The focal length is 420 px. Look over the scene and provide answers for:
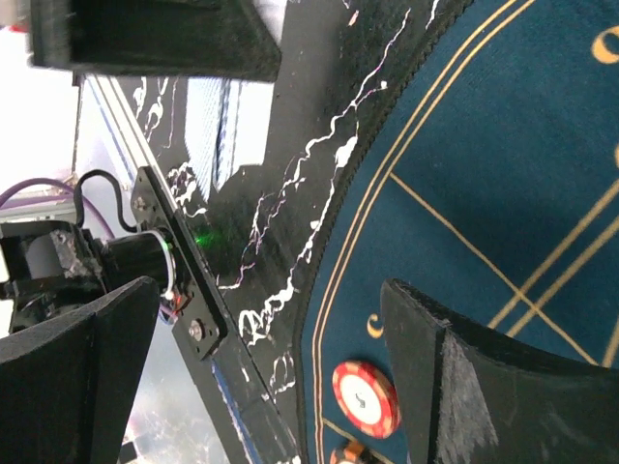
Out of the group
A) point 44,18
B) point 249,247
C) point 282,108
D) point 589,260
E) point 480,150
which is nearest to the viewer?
point 44,18

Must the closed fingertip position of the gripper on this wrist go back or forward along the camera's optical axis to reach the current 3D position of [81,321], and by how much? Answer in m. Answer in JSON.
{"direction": "back", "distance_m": 0.053}

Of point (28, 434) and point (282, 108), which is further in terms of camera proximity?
point (282, 108)

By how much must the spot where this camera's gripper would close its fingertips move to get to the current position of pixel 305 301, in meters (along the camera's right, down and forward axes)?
(0.012, 0.023, 0.108)

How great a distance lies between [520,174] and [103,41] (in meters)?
0.146

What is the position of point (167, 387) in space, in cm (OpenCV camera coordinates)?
(-17.3, 18.9, 49.8)

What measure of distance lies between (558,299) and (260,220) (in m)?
0.186

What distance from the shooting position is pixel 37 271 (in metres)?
0.303

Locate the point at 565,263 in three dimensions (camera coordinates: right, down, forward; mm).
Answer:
(88, 11, 147)

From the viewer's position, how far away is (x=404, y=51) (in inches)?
7.33

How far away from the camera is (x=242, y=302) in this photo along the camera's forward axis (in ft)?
1.071

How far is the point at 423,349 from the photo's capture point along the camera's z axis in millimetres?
105

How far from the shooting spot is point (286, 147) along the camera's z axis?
0.255 m

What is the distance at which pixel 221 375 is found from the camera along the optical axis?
38.2 cm

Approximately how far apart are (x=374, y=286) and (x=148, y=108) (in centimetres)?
30.1

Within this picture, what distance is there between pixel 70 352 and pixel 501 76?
0.158m

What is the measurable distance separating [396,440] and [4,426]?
0.198 meters

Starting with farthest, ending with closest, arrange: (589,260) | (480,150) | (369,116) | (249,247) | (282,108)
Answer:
(249,247) → (282,108) → (369,116) → (480,150) → (589,260)

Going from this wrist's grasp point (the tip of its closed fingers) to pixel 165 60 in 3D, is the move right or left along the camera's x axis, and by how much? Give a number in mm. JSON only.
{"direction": "left", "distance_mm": 32}

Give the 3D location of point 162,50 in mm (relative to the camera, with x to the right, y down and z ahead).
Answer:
(-49, -60, 136)

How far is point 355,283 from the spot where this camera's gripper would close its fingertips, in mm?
86

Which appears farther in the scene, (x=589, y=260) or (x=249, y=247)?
(x=249, y=247)

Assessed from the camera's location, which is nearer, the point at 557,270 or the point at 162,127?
the point at 557,270

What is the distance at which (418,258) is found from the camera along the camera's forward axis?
19.3 cm

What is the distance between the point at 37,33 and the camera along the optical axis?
106 mm

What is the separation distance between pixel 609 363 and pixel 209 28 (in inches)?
6.89

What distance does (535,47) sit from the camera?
0.468ft
